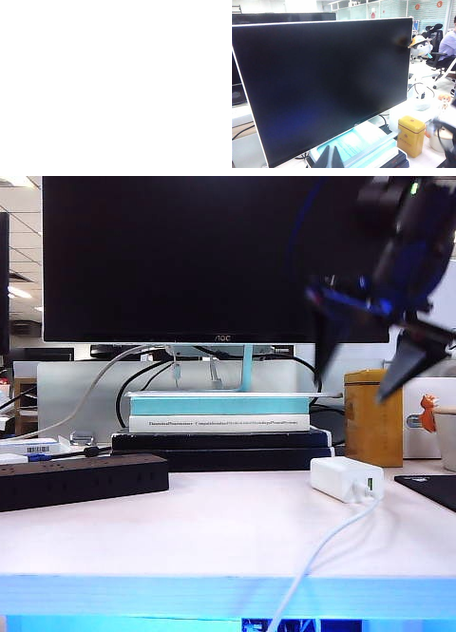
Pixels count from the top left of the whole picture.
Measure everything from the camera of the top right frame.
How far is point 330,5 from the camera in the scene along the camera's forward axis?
4.51 meters

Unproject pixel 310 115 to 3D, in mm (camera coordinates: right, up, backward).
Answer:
(-89, -77, -392)

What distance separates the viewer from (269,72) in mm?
313

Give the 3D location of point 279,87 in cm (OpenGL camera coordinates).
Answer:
(-14.0, -0.6, -33.1)

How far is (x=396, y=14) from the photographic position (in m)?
3.77

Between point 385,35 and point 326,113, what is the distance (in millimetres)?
278

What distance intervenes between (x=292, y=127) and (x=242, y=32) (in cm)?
22.0

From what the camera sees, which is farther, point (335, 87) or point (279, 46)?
point (335, 87)

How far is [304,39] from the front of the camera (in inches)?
13.08

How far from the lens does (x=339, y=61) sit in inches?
15.57

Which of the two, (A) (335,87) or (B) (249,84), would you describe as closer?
(B) (249,84)

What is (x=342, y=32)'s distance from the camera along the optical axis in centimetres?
38.0

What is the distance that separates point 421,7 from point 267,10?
11.518 ft

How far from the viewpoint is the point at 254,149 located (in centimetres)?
55.2

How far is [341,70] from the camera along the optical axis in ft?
1.33

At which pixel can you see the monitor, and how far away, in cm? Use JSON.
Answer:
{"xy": [323, 84], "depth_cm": 38.7}

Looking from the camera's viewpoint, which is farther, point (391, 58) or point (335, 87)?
point (391, 58)

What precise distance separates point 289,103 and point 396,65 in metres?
0.35
